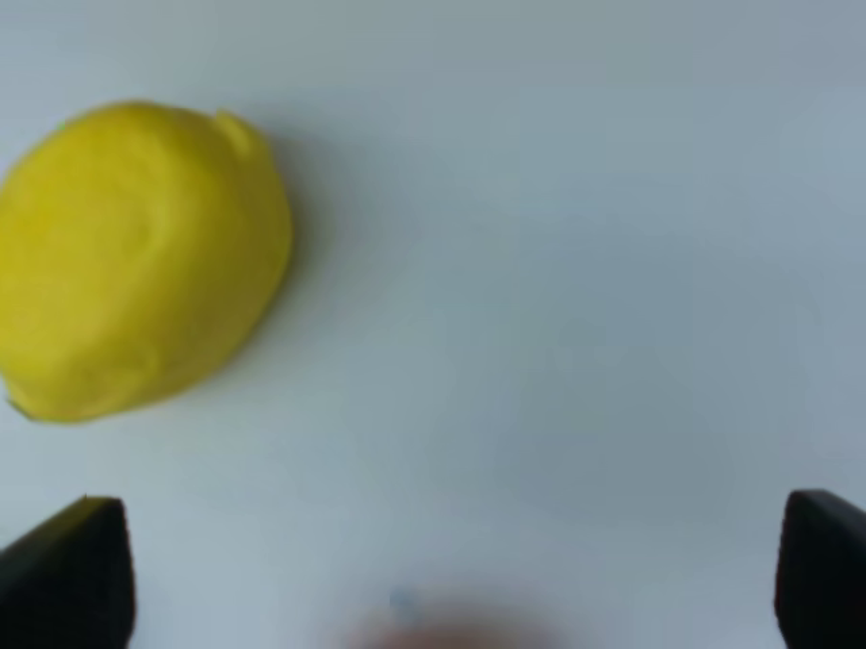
From the fingertips, the distance to the lemon located at 145,219 comes to 4 inches.
